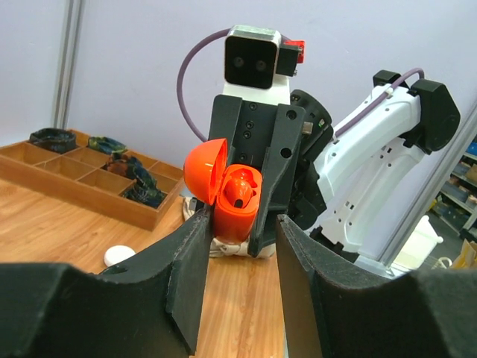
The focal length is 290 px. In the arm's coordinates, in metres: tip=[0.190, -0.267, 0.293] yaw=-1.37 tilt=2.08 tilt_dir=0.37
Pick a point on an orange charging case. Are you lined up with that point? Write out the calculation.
Orange charging case: at (232, 186)
Where the gripper would land if lowered straight down: (241, 217)
Gap right in the picture ≈ -0.010 m
Gap up in the picture ≈ -0.005 m, ignoring height (the point only appears above the landing spot because of the viewpoint)
Picture right, in the arm's axes = (cos(yaw), sin(yaw)) = (cos(-1.37), sin(-1.37)) = (0.199, -0.980)
Picture up, in the arm's axes = (-sin(yaw), cos(yaw)) = (0.980, 0.199)
Move = gap right × picture right + gap up × picture up = -0.010 × (0.199, -0.980) + (-0.005) × (0.980, 0.199) = (-0.007, 0.009) m
Target = tip + move = (0.190, -0.267) + (-0.007, 0.009) = (0.183, -0.258) m
Length of the move = √((-0.007)² + 0.009²) = 0.011 m
Lined up (within 0.02 m)? 0.011 < 0.02, so yes
